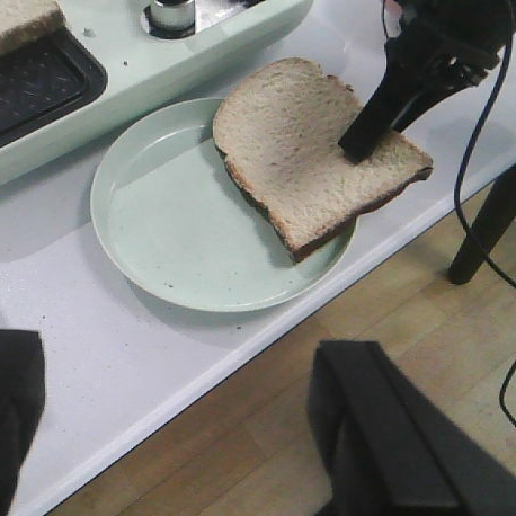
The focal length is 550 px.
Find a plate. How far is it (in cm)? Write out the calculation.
Pixel: (176, 225)
Edges: (119, 137), (290, 298)
Apparent size = sqrt((290 - 119)**2 + (298 - 137)**2) = 235 px
Real size ~ 17.2 cm
Distance = focal length * real size / apparent size = 550 * 17.2 / 235 = 40.3 cm
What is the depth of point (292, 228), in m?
0.358
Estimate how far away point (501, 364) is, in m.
1.144
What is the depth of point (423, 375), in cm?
113.4
